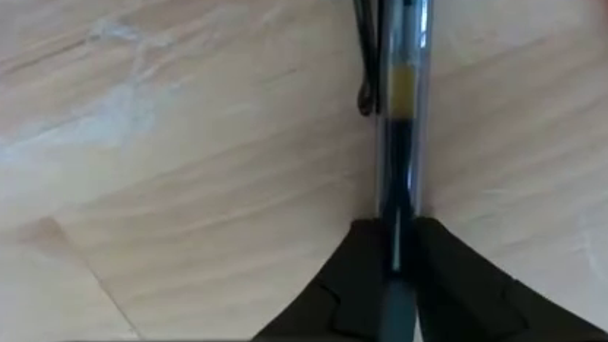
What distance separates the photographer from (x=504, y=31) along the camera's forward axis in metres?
0.070

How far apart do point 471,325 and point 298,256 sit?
0.131 feet

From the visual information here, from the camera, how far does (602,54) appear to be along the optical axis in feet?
0.224

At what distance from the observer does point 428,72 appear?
76mm

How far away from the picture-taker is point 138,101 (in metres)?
0.089

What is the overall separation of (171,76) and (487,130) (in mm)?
55

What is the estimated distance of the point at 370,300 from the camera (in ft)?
0.224

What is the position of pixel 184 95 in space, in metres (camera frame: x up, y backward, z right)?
(0.013, -0.084, -0.021)

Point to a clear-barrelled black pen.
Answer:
(396, 59)

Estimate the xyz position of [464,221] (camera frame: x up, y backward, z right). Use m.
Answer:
(-0.009, -0.086, 0.030)

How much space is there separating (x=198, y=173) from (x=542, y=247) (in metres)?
0.066

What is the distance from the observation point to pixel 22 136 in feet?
0.322

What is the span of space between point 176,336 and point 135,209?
1.40 inches

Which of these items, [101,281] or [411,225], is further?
[101,281]

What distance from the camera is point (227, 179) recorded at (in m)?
0.090

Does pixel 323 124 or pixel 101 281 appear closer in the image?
pixel 323 124

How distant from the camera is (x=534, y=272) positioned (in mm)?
90

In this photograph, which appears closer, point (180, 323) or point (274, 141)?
point (274, 141)
